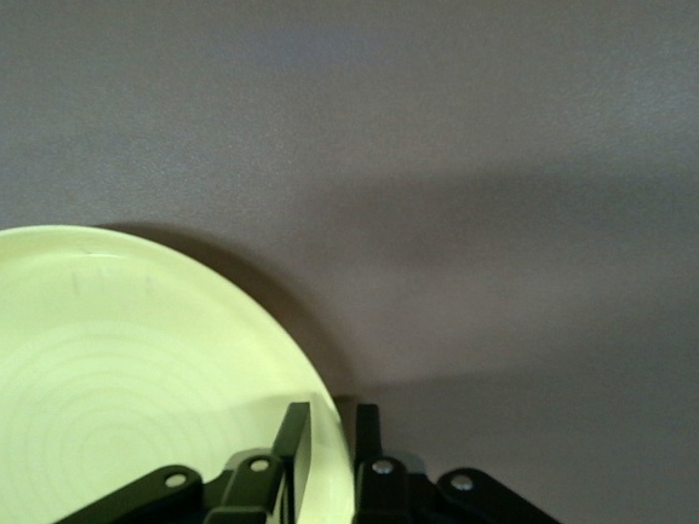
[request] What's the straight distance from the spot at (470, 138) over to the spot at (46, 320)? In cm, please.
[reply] 14.9
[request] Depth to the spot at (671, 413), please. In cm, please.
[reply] 15.5
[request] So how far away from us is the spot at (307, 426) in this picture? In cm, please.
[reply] 15.0
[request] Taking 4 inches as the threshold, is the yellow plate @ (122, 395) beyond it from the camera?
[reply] Yes
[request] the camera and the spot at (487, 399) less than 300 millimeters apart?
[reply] Yes
